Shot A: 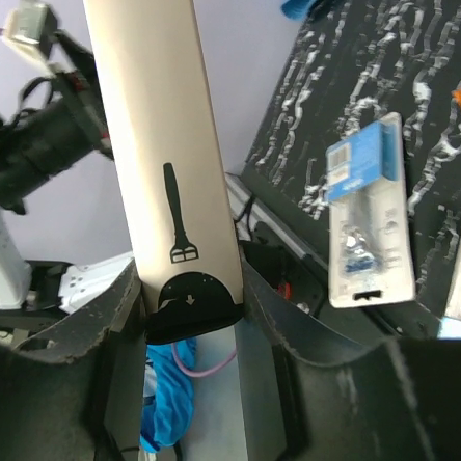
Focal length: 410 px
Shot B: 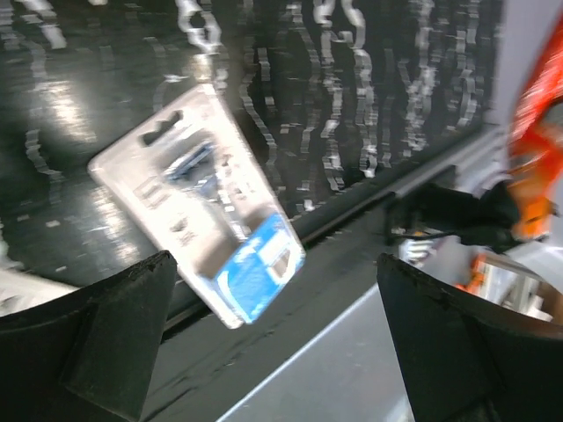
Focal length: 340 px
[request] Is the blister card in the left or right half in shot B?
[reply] left
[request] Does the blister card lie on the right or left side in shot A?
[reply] right
